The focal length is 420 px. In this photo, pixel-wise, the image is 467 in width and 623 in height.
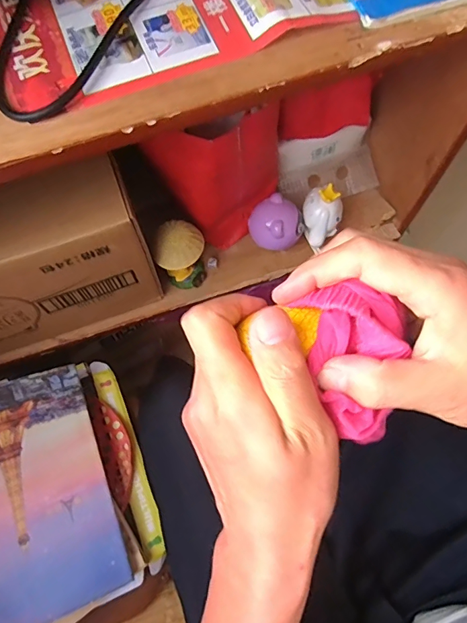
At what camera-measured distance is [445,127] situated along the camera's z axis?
47.0 centimetres

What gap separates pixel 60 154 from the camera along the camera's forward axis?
0.29m

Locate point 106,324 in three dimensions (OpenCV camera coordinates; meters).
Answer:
(-0.170, 0.018, 0.566)

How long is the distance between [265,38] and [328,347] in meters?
0.24

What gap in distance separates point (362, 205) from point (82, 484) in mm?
519

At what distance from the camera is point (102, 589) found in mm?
432

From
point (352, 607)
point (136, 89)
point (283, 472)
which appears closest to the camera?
point (283, 472)

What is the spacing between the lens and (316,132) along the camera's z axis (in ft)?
1.77

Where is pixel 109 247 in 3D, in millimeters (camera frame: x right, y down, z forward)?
(-125, -64, 427)

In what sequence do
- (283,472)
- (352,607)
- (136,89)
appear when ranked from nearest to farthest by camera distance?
(283,472) → (136,89) → (352,607)

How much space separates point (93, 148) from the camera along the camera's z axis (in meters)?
0.30

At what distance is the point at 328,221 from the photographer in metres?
0.56

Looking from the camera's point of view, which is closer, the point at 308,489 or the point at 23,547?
the point at 308,489

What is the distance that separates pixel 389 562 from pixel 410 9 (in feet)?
1.60

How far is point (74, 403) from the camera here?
1.698 feet

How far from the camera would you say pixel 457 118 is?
451 mm

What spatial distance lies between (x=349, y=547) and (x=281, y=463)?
302 mm

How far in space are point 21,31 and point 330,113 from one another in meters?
0.35

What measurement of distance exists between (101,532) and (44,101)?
418 millimetres

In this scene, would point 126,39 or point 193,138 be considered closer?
point 126,39

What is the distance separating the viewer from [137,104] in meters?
0.30

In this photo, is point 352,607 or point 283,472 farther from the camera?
point 352,607

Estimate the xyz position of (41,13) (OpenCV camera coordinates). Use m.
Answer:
(-0.151, -0.234, 0.333)
